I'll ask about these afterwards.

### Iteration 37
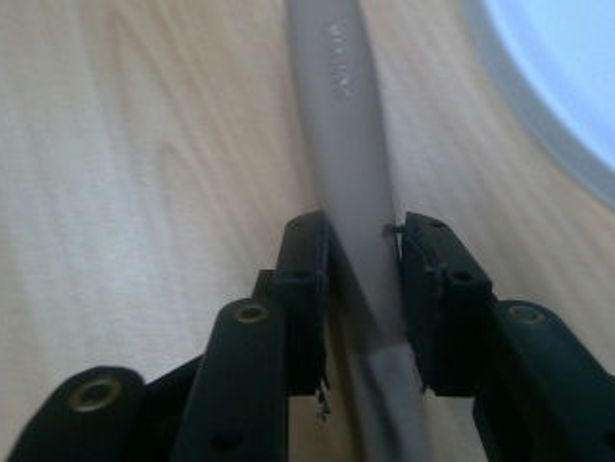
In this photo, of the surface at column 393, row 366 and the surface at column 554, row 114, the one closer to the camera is the surface at column 393, row 366.
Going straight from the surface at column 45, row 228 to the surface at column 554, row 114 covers fourteen centimetres.
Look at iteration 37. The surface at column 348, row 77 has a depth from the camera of ten centimetres.

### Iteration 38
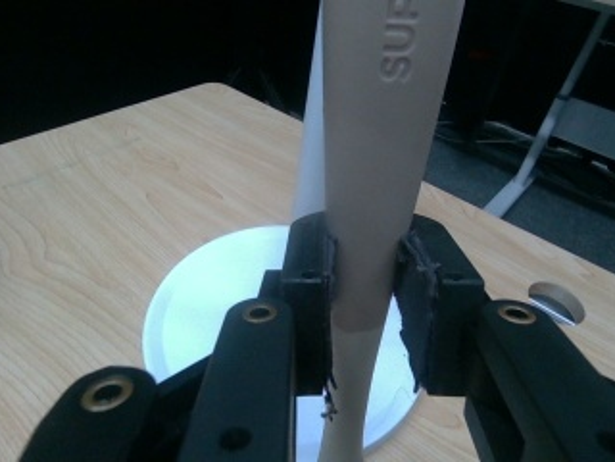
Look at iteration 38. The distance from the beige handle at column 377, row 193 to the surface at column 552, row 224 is one hundred sixty-eight centimetres.
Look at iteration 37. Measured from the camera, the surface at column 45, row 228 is eleven centimetres away.
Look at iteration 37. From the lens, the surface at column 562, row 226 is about twelve centimetres away.
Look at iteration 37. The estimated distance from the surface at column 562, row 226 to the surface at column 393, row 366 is seven centimetres.
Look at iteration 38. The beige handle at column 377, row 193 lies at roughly eight centimetres from the camera.
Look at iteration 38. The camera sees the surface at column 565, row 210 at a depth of one hundred fifty-eight centimetres.
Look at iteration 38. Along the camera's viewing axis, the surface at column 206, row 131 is fifty-four centimetres out.
